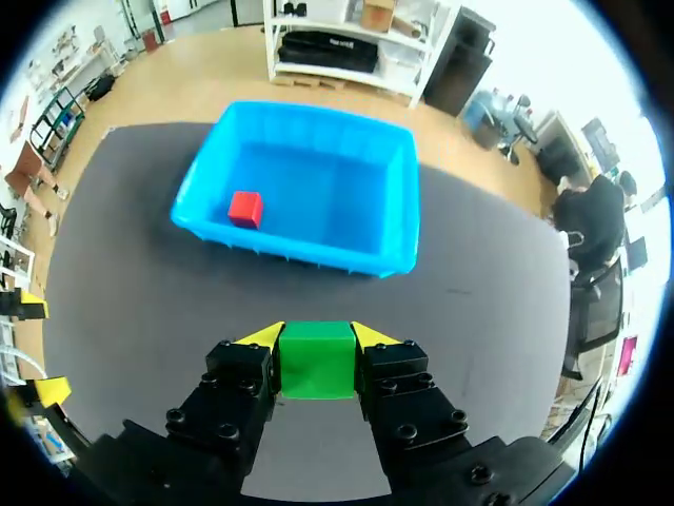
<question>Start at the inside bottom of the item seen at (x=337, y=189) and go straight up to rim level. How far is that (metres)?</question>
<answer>0.071 metres</answer>
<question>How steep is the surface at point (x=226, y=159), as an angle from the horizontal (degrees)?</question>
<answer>87°</answer>
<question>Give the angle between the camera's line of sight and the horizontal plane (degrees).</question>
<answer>73°</answer>
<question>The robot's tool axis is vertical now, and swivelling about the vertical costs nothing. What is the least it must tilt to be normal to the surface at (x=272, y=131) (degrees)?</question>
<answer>85°</answer>
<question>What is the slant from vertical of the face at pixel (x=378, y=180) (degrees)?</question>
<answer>87°</answer>
